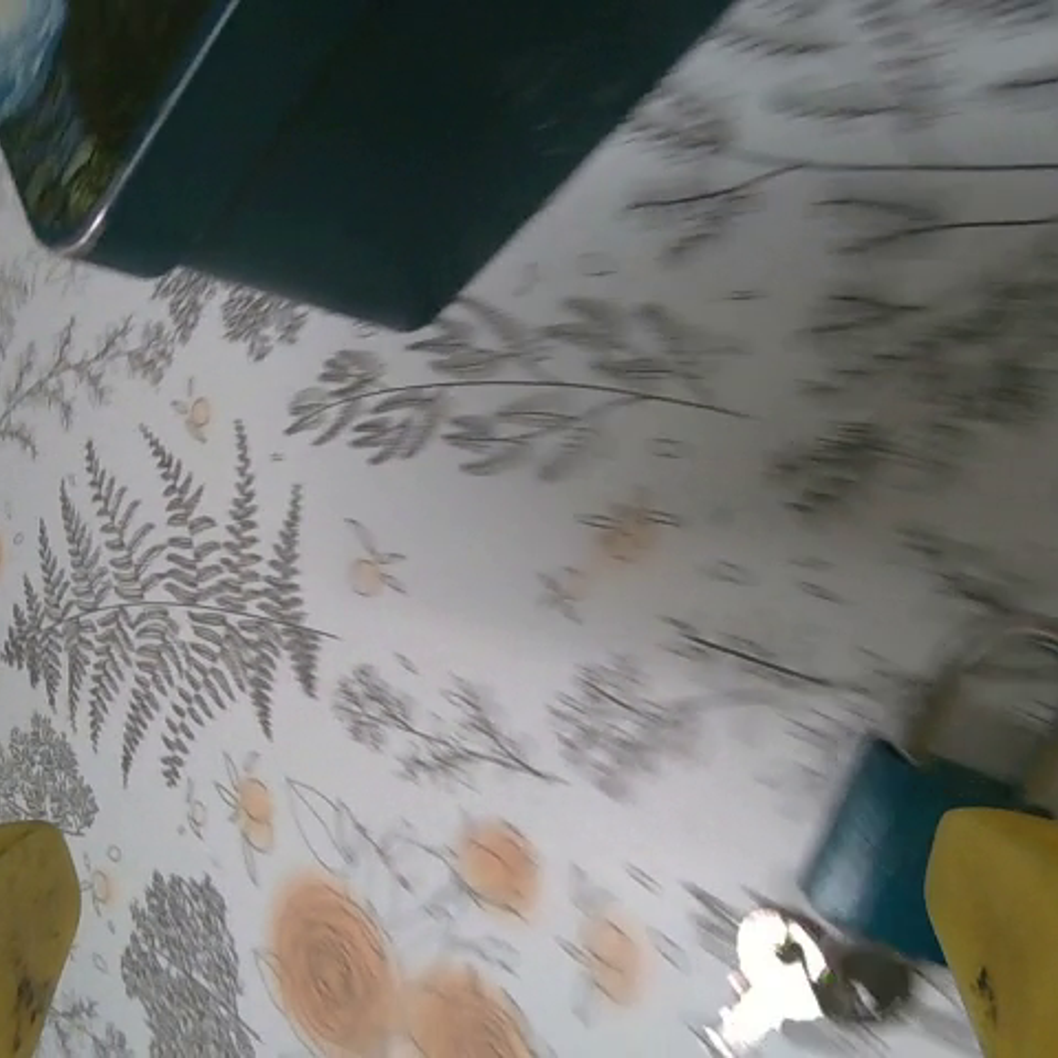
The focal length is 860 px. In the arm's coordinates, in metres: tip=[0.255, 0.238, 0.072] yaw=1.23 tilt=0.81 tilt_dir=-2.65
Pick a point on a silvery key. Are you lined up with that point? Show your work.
Silvery key: pixel (776, 984)
Spot straight below the gripper: (722, 763)
Gap right in the picture: about 0.007 m
Gap up in the picture: about -0.035 m
Picture right, in the arm's axes = (cos(yaw), sin(yaw)) = (cos(1.23), sin(1.23)) = (0.334, 0.942)
Picture up, in the arm's axes = (-sin(yaw), cos(yaw)) = (-0.942, 0.334)
Move = gap right * picture right + gap up * picture up = 0.007 * (0.334, 0.942) + (-0.035) * (-0.942, 0.334) = (0.035, -0.005) m
Goal = tip + move = (0.255, 0.238) + (0.035, -0.005) = (0.290, 0.233) m
Length of the move = sqrt(0.035^2 + (-0.005)^2) = 0.035 m
Lined up (within 0.02 m)? 0.035 >= 0.02, so no
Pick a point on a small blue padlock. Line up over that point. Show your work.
Small blue padlock: pixel (889, 856)
Spot straight below the gripper: (722, 763)
Gap right in the picture: about 0.027 m
Gap up in the picture: about -0.008 m
Picture right, in the arm's axes = (cos(yaw), sin(yaw)) = (cos(1.23), sin(1.23)) = (0.334, 0.942)
Picture up, in the arm's axes = (-sin(yaw), cos(yaw)) = (-0.942, 0.334)
Move = gap right * picture right + gap up * picture up = 0.027 * (0.334, 0.942) + (-0.008) * (-0.942, 0.334) = (0.017, 0.023) m
Goal = tip + move = (0.255, 0.238) + (0.017, 0.023) = (0.272, 0.261) m
Length of the move = sqrt(0.017^2 + 0.023^2) = 0.029 m
Lined up before the move (within 0.02 m)? 0.029 >= 0.02, so no
